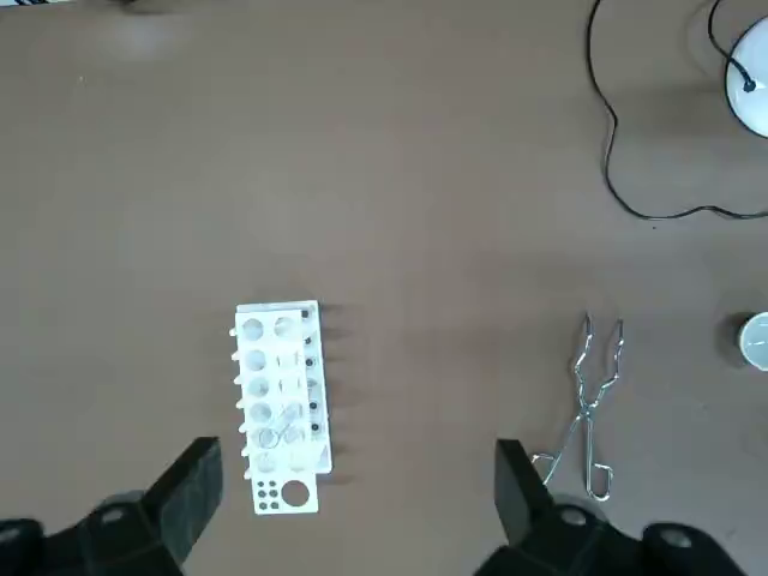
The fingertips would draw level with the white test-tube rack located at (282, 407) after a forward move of 12.8 inches.
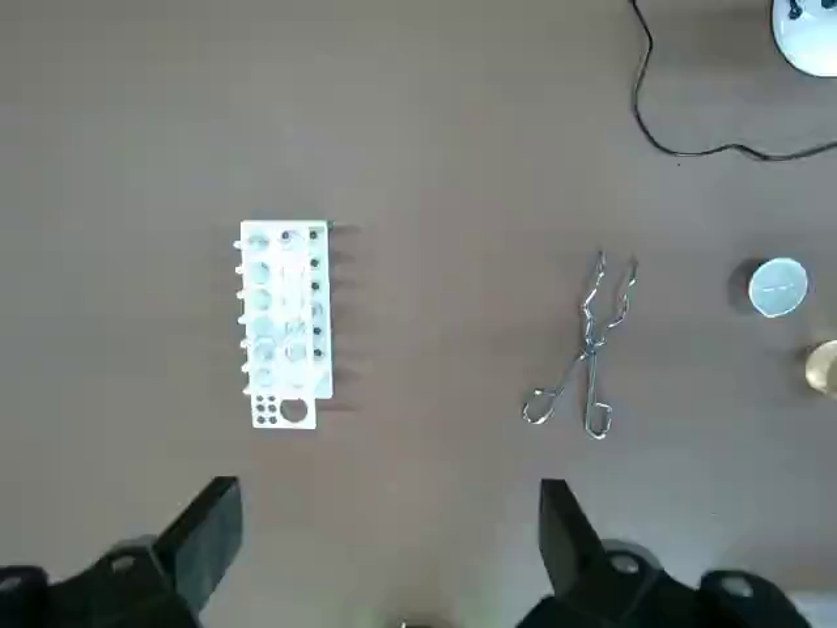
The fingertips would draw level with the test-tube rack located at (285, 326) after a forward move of 14.9 inches.
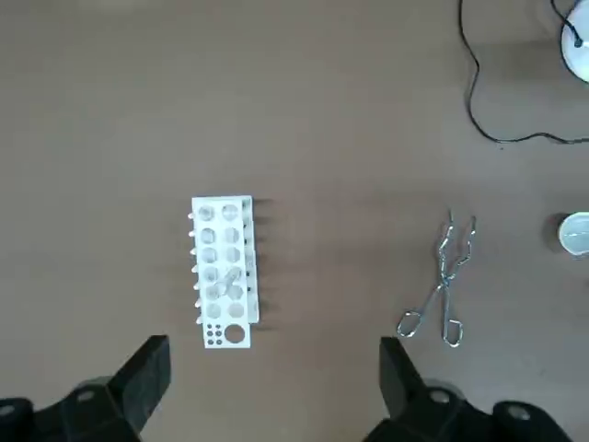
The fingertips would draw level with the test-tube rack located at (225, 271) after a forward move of 14.1 inches.
